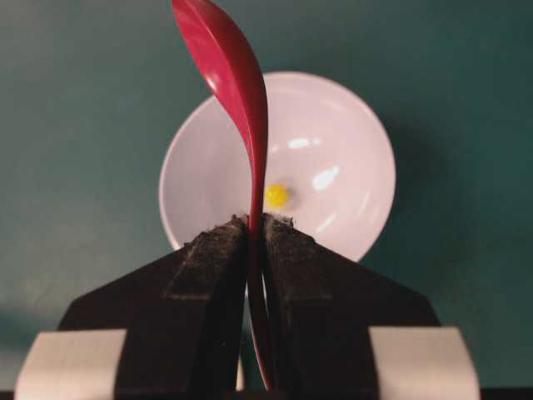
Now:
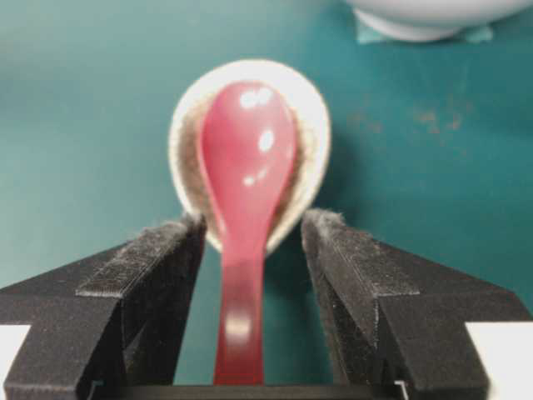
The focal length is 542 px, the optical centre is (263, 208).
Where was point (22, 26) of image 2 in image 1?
[36, 291]
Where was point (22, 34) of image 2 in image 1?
[38, 298]
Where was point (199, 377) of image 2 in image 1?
out of view
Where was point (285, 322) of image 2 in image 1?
out of view
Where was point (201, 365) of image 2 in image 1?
out of view
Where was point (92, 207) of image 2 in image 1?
out of view
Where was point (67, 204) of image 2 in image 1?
out of view
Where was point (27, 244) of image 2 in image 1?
out of view
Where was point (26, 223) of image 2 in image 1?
out of view
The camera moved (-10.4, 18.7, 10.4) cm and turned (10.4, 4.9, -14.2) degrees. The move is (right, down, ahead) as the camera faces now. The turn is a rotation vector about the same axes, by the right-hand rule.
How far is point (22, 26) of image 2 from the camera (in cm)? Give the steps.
In image 1: (36, 291)
Lens distortion: small
Corrected for the turn = (36, 291) rotated by (-10.4, -4.9, 14.2) degrees = (-57, 330)
Shift in y = 330 - 26 = 304 px
Pixels from centre = 330 - 208 = 122 px
Depth = (focal length · move down - pixels from centre · move ahead) / shift = (542 · 18.7 - 122 · 10.4) / 304 = (10135.4 - 1268.8) / 304 = 8866.6 / 304 = 29.2 cm
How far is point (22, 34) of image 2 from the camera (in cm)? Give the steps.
In image 1: (38, 298)
Lens distortion: small
Corrected for the turn = (38, 298) rotated by (-10.4, -4.9, 14.2) degrees = (-58, 338)
Shift in y = 338 - 34 = 304 px
Pixels from centre = 338 - 208 = 130 px
Depth = (focal length · move down - pixels from centre · move ahead) / shift = (542 · 18.7 - 130 · 10.4) / 304 = (10135.4 - 1352) / 304 = 8783.4 / 304 = 28.9 cm
